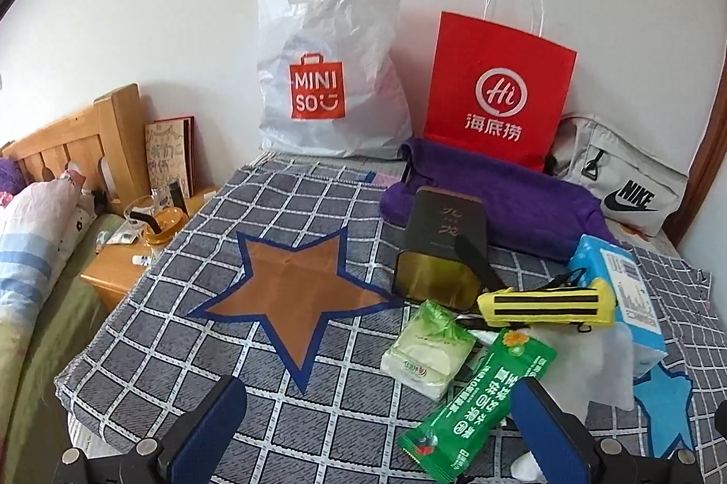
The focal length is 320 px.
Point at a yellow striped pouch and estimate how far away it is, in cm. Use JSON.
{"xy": [546, 310], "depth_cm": 20.1}
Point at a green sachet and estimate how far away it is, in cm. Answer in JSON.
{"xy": [479, 413], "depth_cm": 20.1}
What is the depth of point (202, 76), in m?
0.526
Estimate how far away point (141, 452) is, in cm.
5.6
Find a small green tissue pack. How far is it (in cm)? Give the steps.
Position in the image: (428, 356)
Edges: (400, 332), (460, 370)
Span in pixels = √((460 - 400)² + (370 - 332)²) = 71 px
Actual span ≈ 5.4 cm
Distance from the camera = focal length · actual span / span in pixels = 320 · 5.4 / 71 = 24.3 cm
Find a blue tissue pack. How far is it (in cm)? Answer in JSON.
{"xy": [624, 287], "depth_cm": 26.8}
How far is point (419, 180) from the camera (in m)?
0.434
